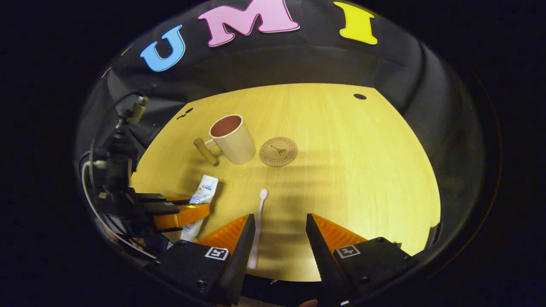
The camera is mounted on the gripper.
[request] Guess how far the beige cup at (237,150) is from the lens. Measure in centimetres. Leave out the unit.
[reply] 28.3
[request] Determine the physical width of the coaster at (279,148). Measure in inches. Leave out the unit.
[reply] 3.5
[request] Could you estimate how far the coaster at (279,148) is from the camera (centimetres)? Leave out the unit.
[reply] 32.4
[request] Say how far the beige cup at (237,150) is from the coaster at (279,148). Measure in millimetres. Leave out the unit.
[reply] 99
